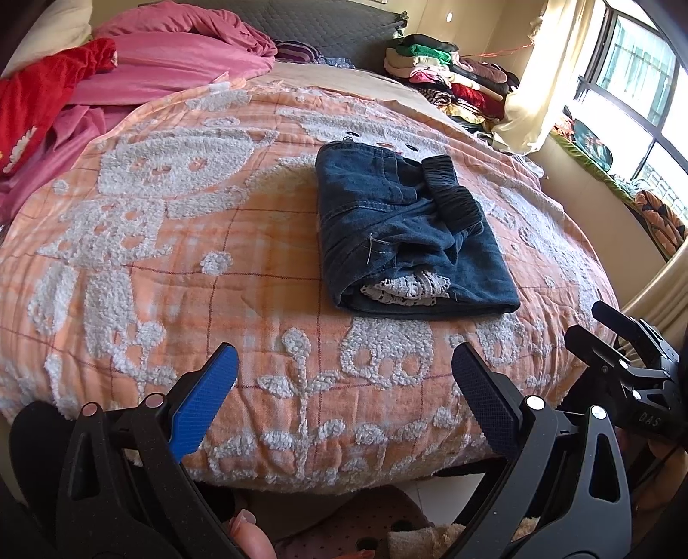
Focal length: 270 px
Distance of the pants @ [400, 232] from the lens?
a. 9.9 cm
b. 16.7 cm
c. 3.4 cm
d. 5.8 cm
b
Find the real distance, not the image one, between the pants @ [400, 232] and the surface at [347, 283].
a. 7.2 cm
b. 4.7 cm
b
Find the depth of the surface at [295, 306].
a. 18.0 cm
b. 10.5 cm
a
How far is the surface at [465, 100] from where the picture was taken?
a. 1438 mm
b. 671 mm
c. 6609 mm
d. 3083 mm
a
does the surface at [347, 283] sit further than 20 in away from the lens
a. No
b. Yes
a
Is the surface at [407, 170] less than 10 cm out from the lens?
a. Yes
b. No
b
